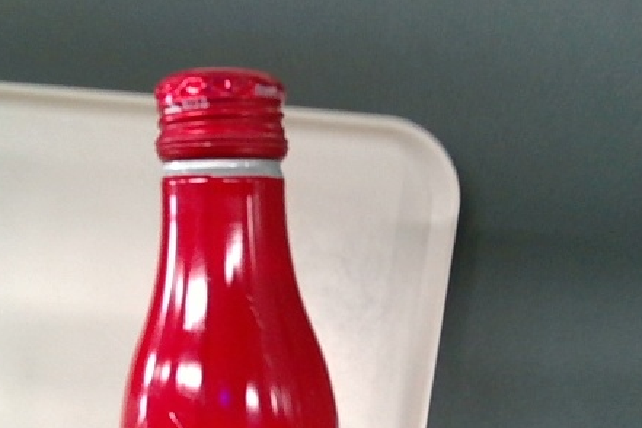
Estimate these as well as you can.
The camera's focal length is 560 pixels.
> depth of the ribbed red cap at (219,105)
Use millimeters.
Approximately 96 millimeters
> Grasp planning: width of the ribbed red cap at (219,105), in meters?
Approximately 0.015 meters
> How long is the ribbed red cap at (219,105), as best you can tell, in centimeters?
Approximately 2.2 centimeters
